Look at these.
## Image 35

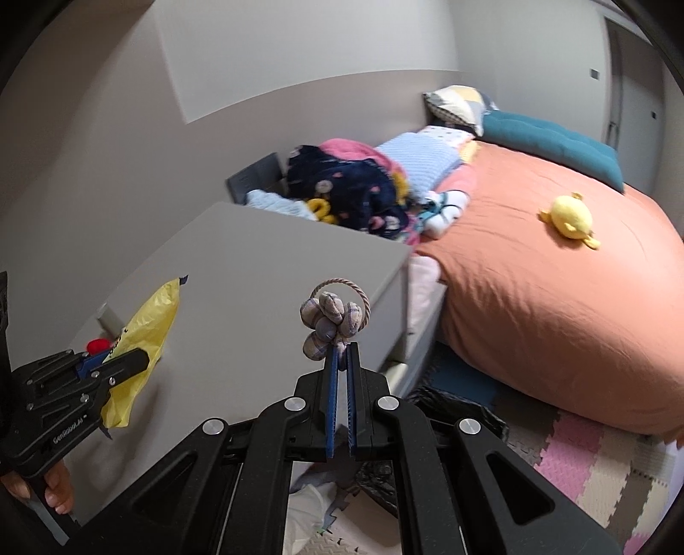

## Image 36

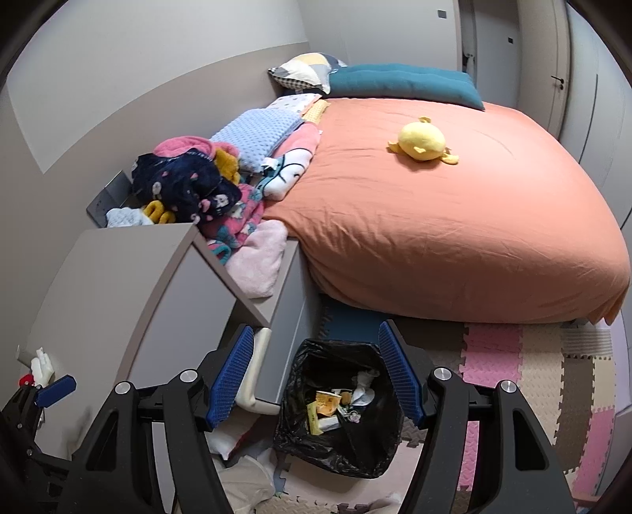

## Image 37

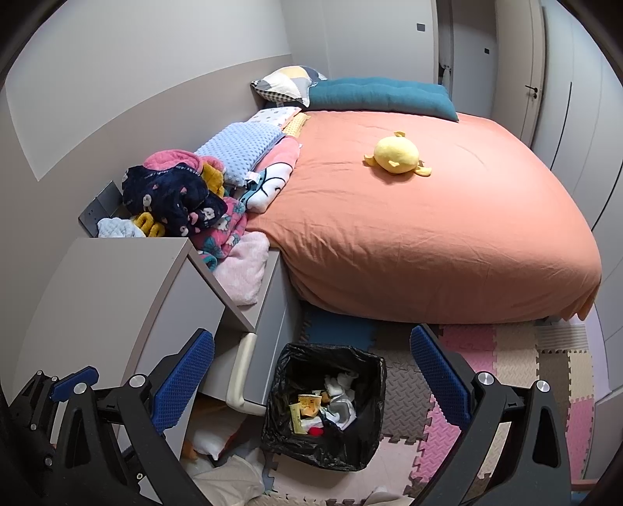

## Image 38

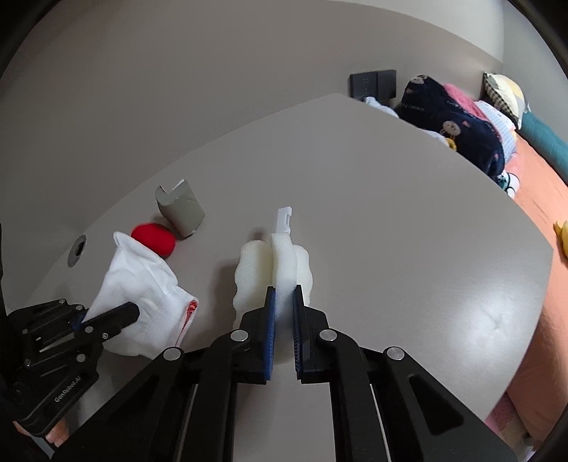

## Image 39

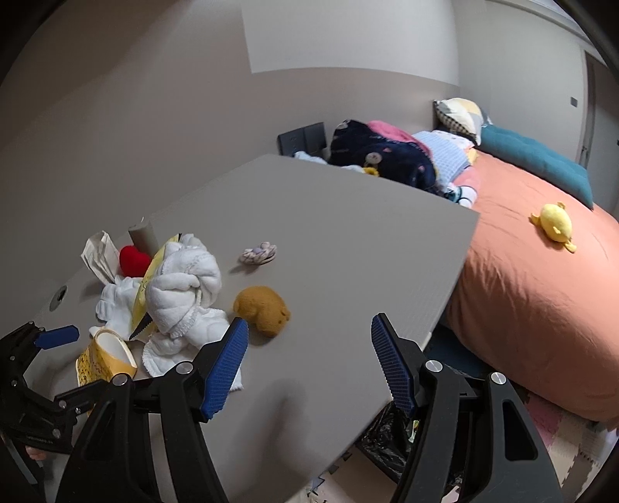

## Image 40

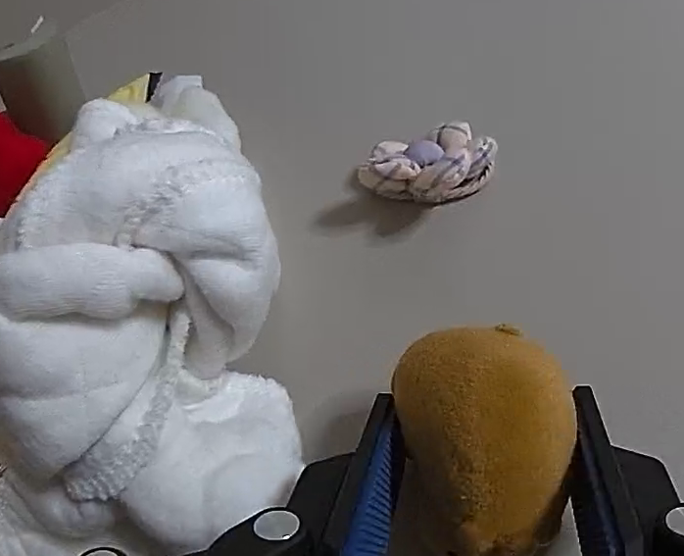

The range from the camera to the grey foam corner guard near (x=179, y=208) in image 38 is 178 mm.
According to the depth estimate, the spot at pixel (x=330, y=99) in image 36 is 1378 mm from the camera.
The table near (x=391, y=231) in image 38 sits 186 mm from the camera.
